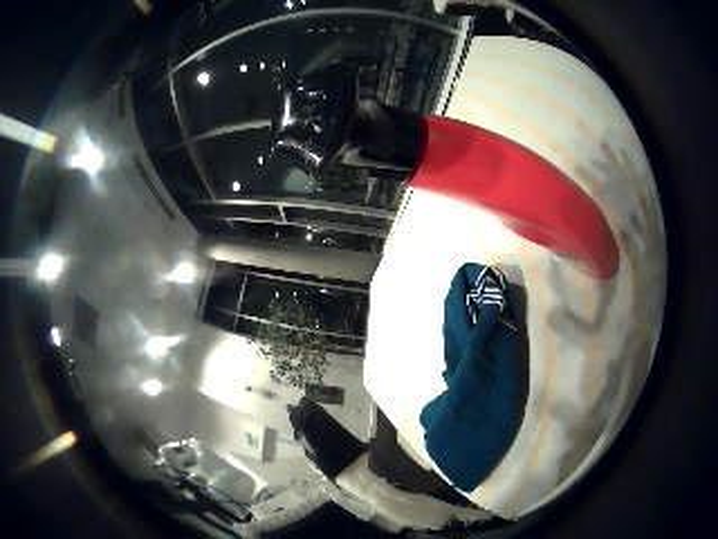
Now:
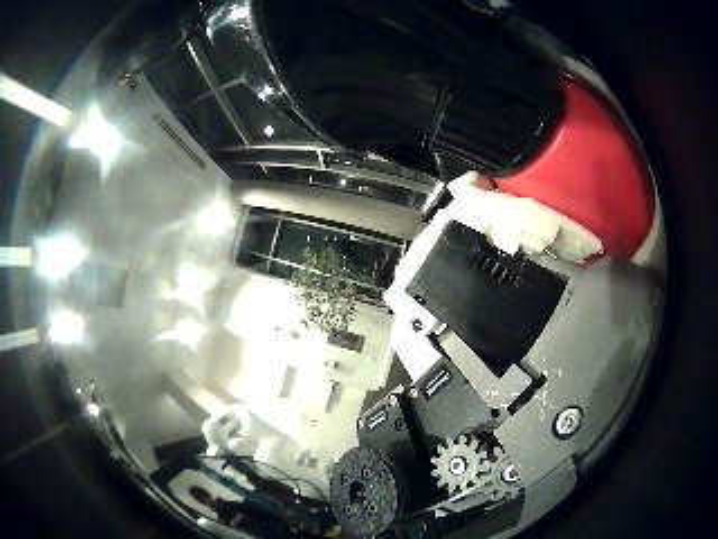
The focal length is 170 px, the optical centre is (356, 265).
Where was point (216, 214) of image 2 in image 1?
[183, 266]
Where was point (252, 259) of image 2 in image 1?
[218, 316]
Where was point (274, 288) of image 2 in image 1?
[243, 345]
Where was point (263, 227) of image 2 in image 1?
[229, 284]
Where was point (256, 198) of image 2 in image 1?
[222, 253]
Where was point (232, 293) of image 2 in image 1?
[199, 351]
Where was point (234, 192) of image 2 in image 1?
[200, 246]
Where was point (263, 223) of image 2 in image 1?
[229, 279]
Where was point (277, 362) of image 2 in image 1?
[253, 424]
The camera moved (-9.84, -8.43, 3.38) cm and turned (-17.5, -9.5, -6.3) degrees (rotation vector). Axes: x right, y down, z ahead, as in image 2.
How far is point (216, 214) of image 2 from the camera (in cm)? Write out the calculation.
Same point in image 1: (183, 266)
Lens distortion: too large to triangulate
Estimated depth ~ 298.5 cm
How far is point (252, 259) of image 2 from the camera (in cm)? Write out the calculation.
Same point in image 1: (218, 316)
Lens distortion: too large to triangulate
Estimated depth ~ 390.1 cm
